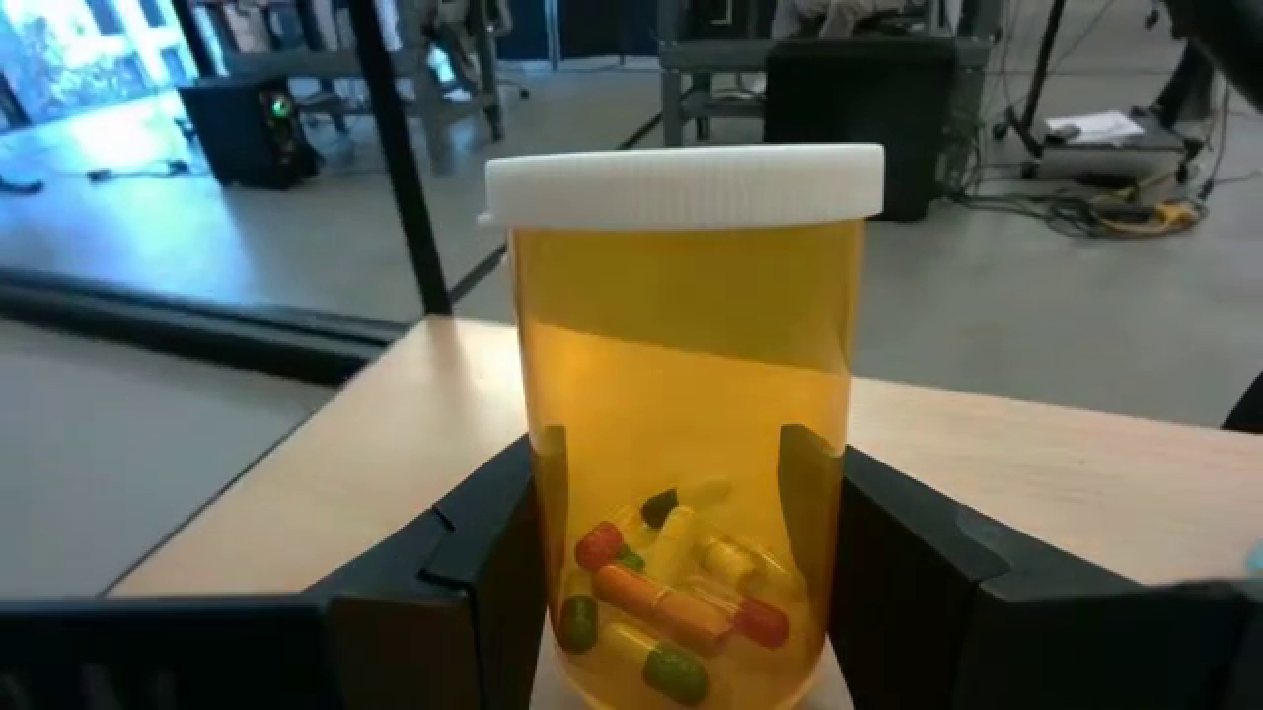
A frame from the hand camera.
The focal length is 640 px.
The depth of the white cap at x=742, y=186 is 5.6 cm.
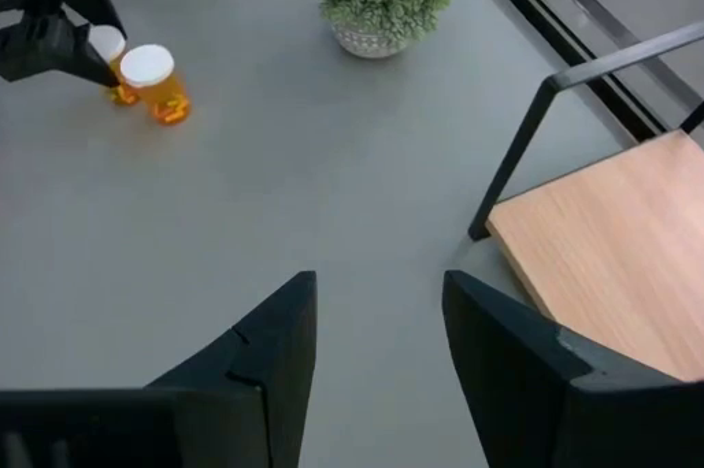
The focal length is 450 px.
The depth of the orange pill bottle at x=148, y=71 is 39.2 cm.
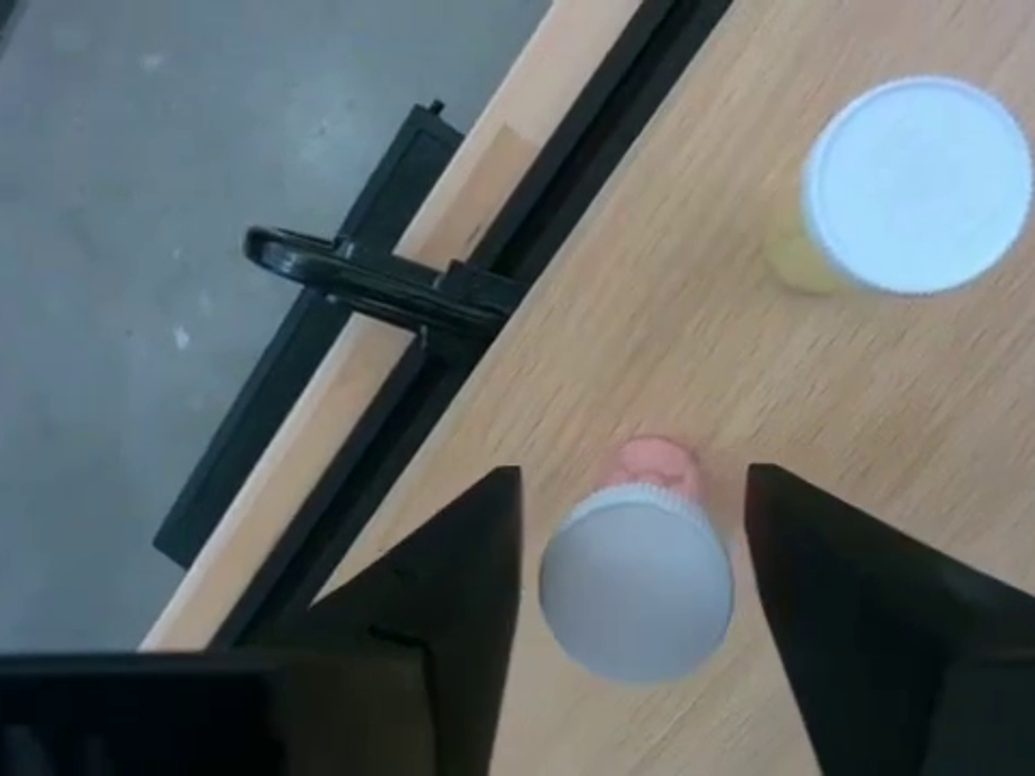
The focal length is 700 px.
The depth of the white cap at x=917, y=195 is 8.4 cm.
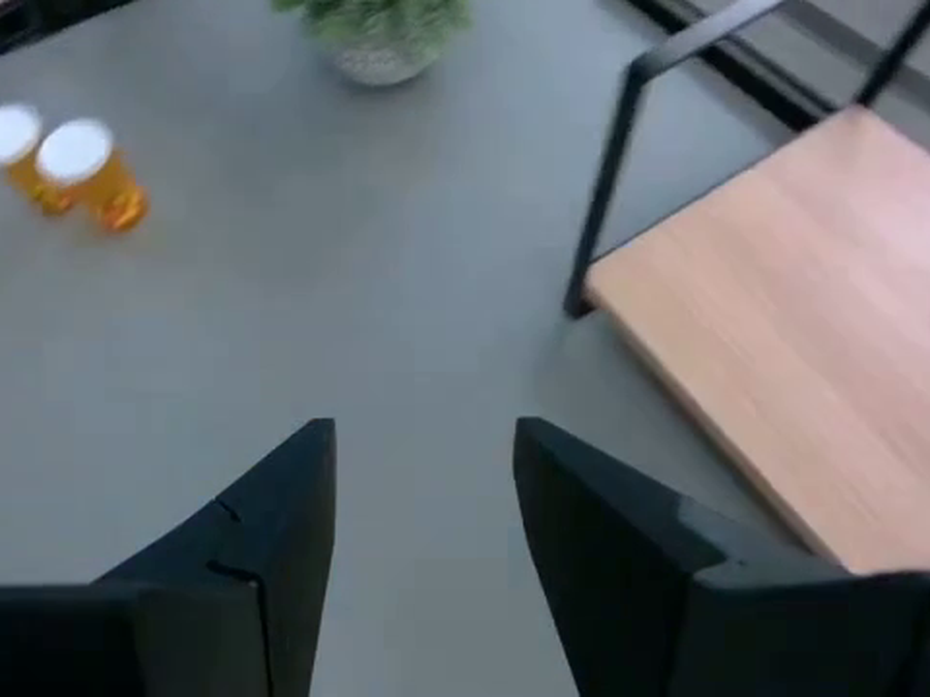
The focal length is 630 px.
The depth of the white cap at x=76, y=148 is 39.8 cm.
